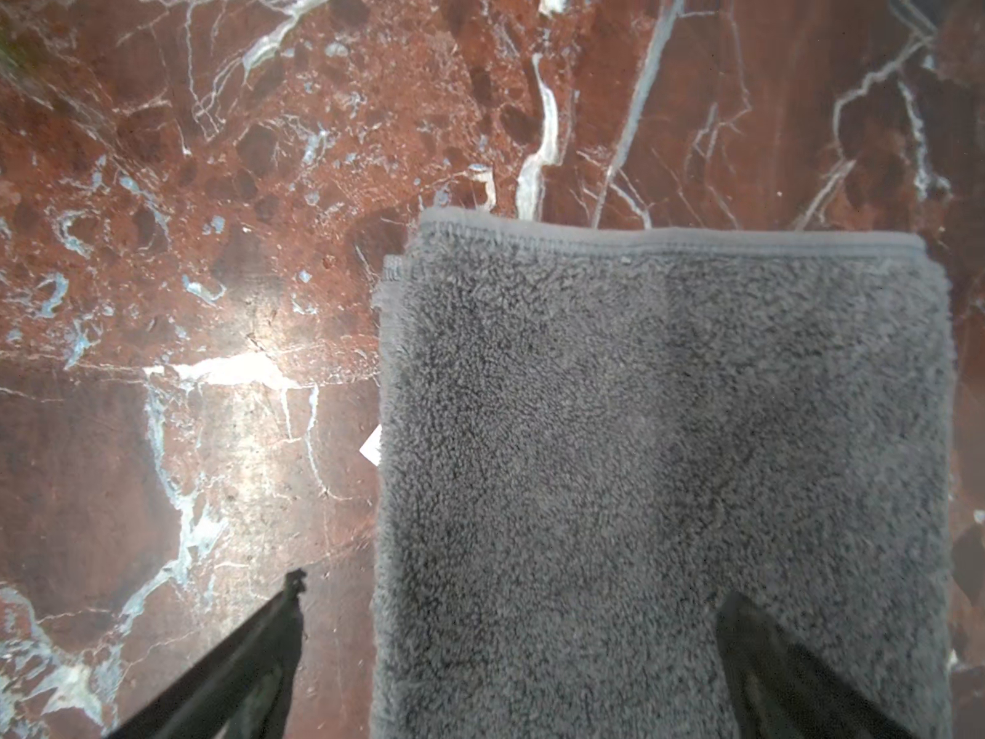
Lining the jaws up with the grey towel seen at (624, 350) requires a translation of 4.8 cm to the right and 2.2 cm up.
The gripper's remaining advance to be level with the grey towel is 8.6 cm.
